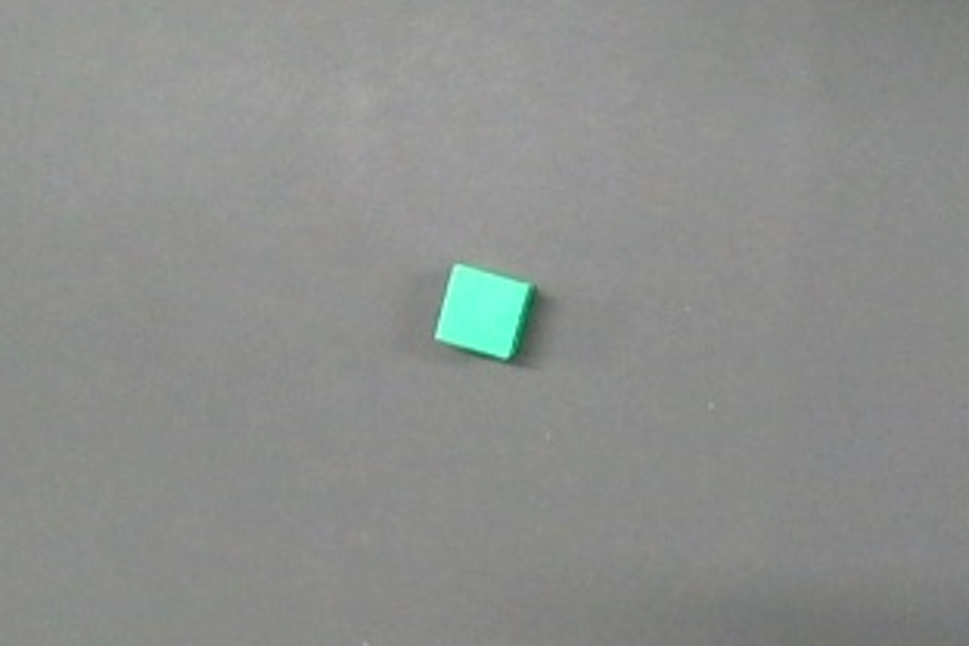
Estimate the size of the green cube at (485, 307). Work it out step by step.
Real span ≈ 3.7 cm
Opposite edges: (473, 352), (495, 275)
Apparent span = √((495 − 473)² + (352 − 275)²) = 80 px
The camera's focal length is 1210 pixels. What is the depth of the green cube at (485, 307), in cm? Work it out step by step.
Depth = focal length × real span ÷ apparent span = 1210 × 3.7 ÷ 80 = 56.0 cm
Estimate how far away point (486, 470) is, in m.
0.595
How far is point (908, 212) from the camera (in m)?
0.567
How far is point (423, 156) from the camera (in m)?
0.569
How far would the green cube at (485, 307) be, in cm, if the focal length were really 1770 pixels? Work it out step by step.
Depth = focal length × real span ÷ apparent span = 1770 × 3.7 ÷ 80 = 81.9 cm
